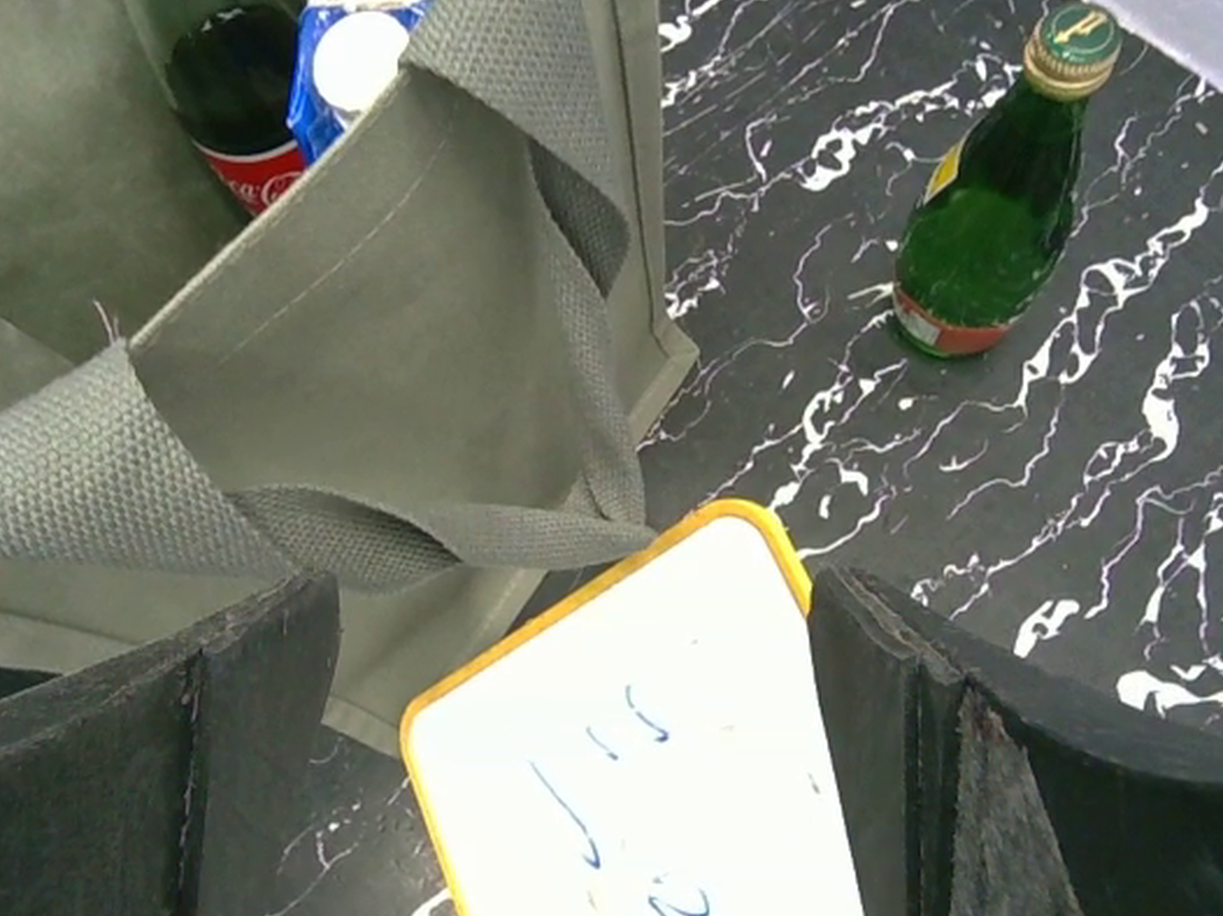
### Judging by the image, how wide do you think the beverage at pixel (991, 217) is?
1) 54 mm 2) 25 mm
1

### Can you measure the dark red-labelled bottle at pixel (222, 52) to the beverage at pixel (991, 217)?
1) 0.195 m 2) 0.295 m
2

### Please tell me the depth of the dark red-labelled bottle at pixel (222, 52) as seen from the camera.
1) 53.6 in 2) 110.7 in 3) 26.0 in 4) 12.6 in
4

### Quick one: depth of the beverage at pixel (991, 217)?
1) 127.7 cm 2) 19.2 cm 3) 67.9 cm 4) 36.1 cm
4

